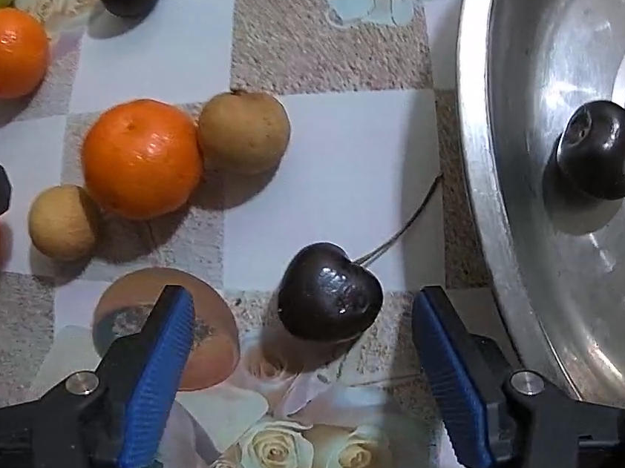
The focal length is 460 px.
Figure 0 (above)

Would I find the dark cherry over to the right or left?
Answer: Right
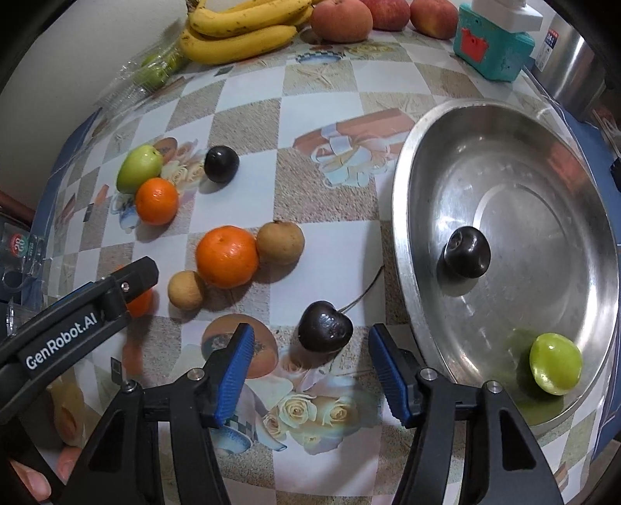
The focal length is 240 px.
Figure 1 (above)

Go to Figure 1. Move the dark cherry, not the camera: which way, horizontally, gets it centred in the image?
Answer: Left
